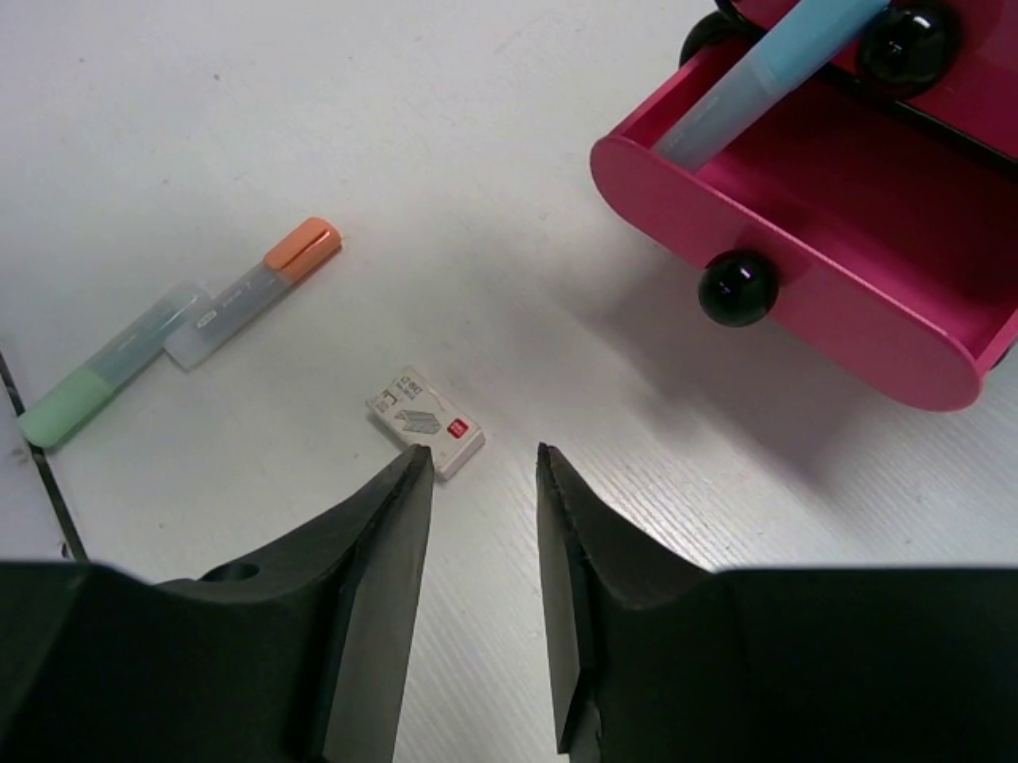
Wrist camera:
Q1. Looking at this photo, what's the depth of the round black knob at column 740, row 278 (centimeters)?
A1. 23.6 centimeters

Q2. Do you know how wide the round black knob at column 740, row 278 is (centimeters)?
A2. 2.8 centimeters

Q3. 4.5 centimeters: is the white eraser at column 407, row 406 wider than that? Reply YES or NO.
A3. NO

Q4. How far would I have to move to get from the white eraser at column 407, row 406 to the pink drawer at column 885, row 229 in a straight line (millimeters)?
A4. 231 millimeters

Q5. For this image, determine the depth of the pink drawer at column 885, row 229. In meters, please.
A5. 0.265 meters

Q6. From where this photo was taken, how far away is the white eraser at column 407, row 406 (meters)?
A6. 0.312 meters

